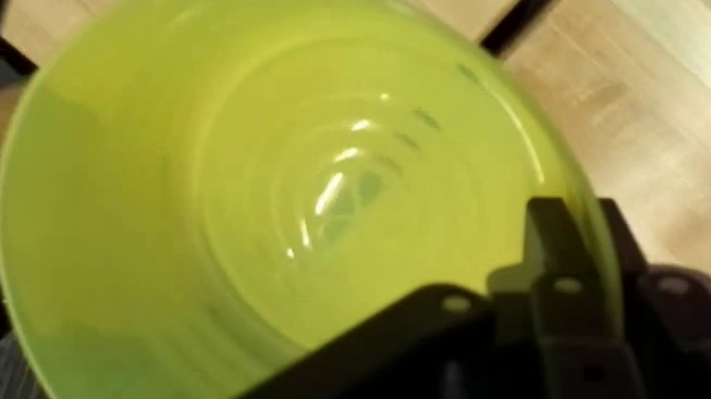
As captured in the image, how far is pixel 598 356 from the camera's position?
99 millimetres

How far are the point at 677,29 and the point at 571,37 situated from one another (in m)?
0.051

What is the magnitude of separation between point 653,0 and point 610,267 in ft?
0.900

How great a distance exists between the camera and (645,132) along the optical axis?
0.399 m

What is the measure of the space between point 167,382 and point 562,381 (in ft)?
0.477

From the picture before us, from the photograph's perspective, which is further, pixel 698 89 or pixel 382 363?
pixel 698 89

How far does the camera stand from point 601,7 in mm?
377

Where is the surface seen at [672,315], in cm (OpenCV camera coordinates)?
(4.8, 1.8, 11.7)

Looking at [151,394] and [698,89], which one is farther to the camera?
[698,89]

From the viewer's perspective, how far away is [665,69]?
381 mm

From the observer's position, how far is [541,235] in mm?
149

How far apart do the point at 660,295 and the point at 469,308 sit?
3.1 cm

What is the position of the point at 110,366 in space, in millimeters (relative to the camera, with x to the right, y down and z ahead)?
(-62, 43, 214)

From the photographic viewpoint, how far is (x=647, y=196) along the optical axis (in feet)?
1.361

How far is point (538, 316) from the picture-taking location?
0.382 ft

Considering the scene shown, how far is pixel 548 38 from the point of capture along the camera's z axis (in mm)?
393

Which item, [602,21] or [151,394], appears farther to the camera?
[602,21]

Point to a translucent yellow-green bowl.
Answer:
[348, 107]
